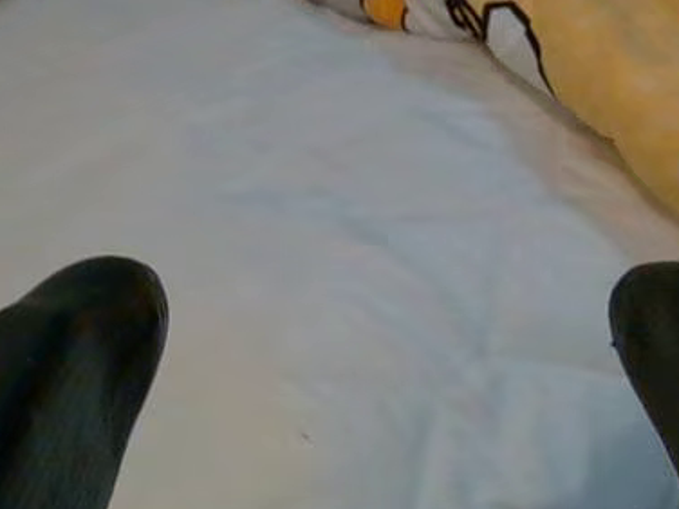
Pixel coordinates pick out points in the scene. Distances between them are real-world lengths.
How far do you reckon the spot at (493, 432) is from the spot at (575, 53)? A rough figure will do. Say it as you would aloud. Twenty-two centimetres.
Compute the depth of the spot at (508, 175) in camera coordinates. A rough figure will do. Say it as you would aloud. Forty-three centimetres.
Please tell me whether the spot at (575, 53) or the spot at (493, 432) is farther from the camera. The spot at (575, 53).
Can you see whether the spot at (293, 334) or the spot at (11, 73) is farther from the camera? The spot at (11, 73).
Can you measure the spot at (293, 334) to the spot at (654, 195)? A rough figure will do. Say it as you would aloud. Twenty centimetres.
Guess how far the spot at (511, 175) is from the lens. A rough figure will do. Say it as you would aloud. Forty-three centimetres.
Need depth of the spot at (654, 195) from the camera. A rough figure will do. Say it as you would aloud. Thirty-seven centimetres.
